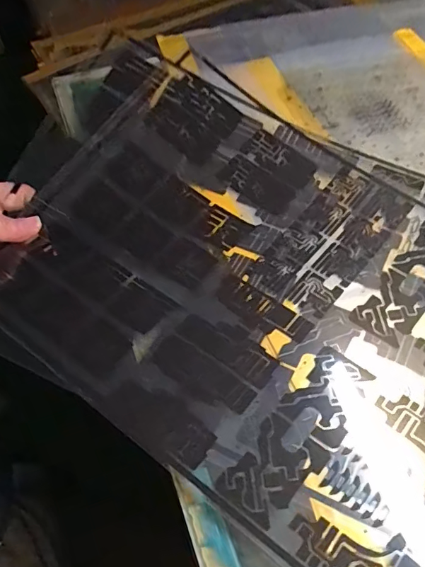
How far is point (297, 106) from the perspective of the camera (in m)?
0.495

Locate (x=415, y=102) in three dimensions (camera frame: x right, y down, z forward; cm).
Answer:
(21.2, -18.1, 49.4)

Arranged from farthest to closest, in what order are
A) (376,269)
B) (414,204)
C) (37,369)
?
(414,204) → (376,269) → (37,369)

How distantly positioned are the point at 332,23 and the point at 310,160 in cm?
25.9

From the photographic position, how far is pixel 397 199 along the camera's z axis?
398 mm

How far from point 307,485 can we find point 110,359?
16.5 centimetres

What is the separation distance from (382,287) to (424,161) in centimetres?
15.8

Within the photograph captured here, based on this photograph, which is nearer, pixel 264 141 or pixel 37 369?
pixel 37 369

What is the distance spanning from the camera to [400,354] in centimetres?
31.0

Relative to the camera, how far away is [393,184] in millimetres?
409

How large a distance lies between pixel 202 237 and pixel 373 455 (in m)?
0.222

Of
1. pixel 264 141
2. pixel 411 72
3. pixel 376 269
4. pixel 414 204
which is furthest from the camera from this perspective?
pixel 411 72

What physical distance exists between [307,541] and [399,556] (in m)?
0.053

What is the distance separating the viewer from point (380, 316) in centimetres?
33.0

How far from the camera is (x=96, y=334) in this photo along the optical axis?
0.342m

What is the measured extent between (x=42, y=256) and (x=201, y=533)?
267 mm

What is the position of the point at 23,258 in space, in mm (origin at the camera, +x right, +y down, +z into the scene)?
(-162, -17, 402)

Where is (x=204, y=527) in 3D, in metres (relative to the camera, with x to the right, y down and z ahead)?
(-0.005, 0.153, 0.258)

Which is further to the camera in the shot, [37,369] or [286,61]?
[286,61]

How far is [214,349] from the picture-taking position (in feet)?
1.066

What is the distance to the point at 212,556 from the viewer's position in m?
0.248

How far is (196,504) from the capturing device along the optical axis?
0.871 feet

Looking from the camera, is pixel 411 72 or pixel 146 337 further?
pixel 411 72
